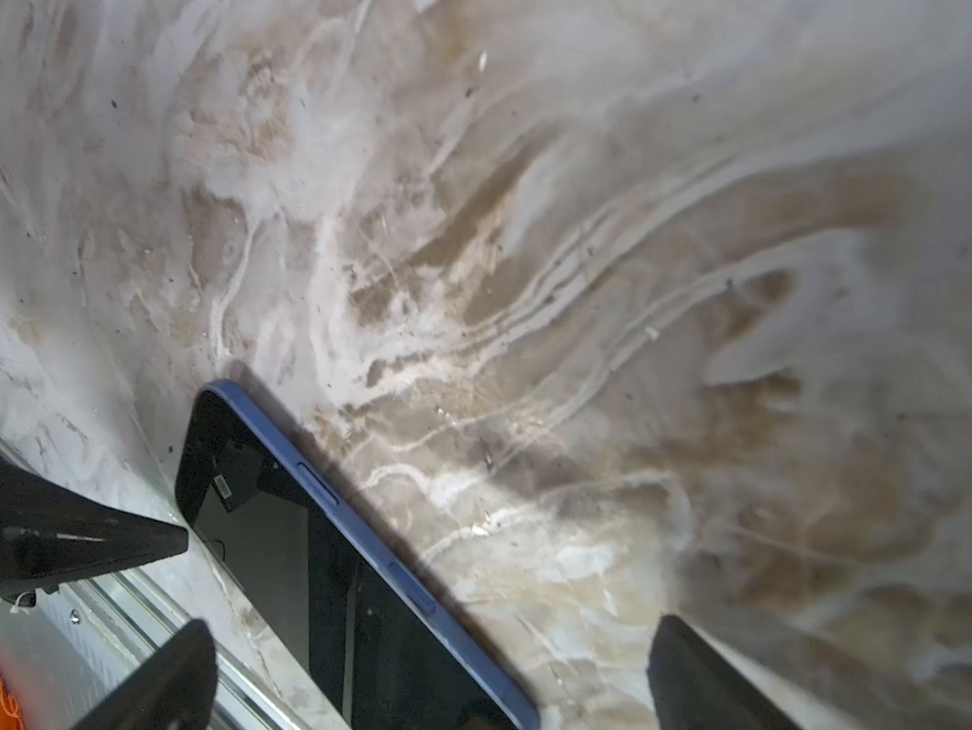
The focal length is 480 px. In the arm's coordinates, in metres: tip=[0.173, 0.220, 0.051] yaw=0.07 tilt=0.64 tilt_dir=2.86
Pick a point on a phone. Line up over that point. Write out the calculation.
Phone: pixel (427, 700)
Going straight down, the gripper lands at: (509, 549)
Offset right in the picture ≈ -0.022 m
Offset up in the picture ≈ -0.054 m
Picture right, in the arm's axes = (cos(yaw), sin(yaw)) = (cos(0.07), sin(0.07)) = (0.998, 0.070)
Picture up, in the arm's axes = (-sin(yaw), cos(yaw)) = (-0.070, 0.998)
Move = offset right × picture right + offset up × picture up = -0.022 × (0.998, 0.070) + (-0.054) × (-0.070, 0.998) = (-0.018, -0.055) m
Goal = tip + move = (0.173, 0.220) + (-0.018, -0.055) = (0.155, 0.165) m
Length of the move = √((-0.018)² + (-0.055)²) = 0.058 m
Lined up already (within 0.02 m)? 0.058 ≥ 0.02, so no
